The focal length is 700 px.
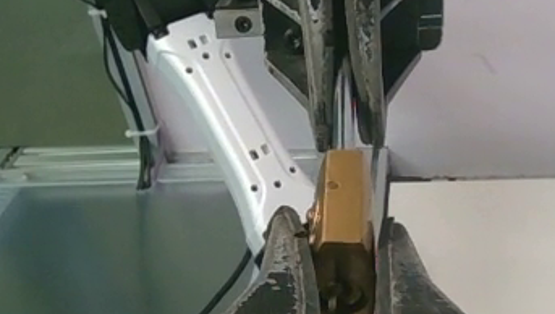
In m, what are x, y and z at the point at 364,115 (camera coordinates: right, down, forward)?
(0.021, -0.010, 0.166)

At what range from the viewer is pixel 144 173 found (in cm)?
88.3

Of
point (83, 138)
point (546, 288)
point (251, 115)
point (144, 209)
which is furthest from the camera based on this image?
point (83, 138)

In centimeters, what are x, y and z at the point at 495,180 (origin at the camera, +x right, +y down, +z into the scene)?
(25.3, 2.7, 78.4)

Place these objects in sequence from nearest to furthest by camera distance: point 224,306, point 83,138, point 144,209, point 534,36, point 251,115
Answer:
point 251,115, point 224,306, point 534,36, point 144,209, point 83,138

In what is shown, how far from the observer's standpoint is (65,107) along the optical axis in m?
1.30

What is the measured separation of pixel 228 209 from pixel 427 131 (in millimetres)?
257

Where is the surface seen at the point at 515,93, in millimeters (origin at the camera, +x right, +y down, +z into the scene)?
(277, -74, 787)

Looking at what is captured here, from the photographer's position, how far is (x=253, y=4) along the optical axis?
0.793ft

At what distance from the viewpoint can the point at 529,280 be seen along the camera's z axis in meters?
0.65

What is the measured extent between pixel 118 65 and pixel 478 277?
1.538 ft

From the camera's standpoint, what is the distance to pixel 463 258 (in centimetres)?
69.3

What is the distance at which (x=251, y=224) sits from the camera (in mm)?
546

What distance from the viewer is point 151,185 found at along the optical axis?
0.88 meters

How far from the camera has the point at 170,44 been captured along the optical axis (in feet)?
1.85

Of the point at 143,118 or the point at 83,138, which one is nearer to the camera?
the point at 143,118

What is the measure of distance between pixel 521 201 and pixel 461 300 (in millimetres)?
159

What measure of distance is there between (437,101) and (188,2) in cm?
35.7

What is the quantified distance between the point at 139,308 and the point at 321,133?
585mm

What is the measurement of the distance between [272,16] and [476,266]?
0.52 meters

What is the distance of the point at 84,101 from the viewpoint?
4.107 ft

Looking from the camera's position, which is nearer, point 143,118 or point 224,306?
point 224,306

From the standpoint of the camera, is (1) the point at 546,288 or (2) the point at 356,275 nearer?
(2) the point at 356,275
